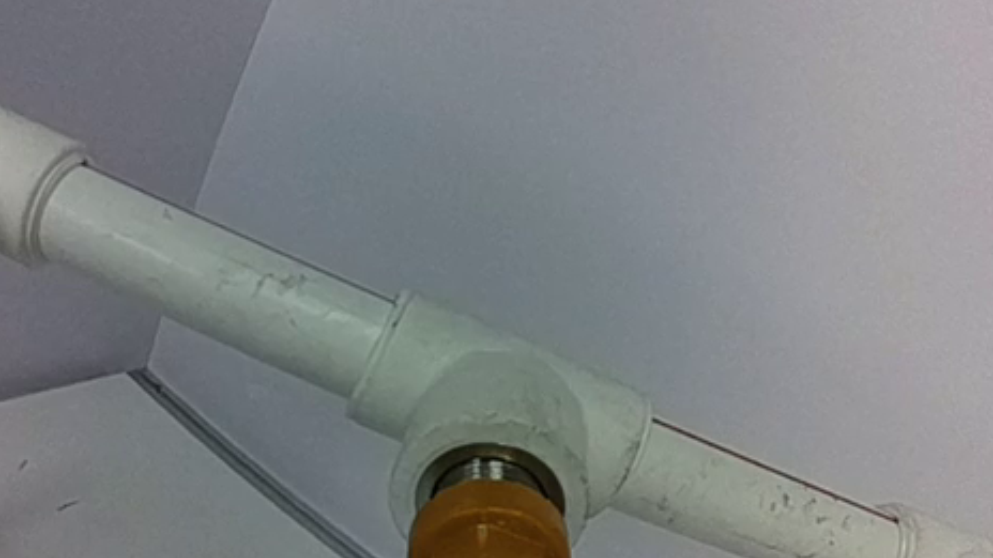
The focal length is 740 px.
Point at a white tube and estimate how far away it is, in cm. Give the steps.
Location: (249, 296)
Opposite edges: (189, 324), (229, 232)
Apparent span = sqrt((229 - 189)**2 + (324 - 232)**2) = 100 px
Real span ~ 2.3 cm
Distance = focal length * real span / apparent span = 740 * 2.3 / 100 = 17.0 cm
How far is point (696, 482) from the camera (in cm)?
16.4
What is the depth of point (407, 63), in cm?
64.7
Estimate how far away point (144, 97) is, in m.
0.632
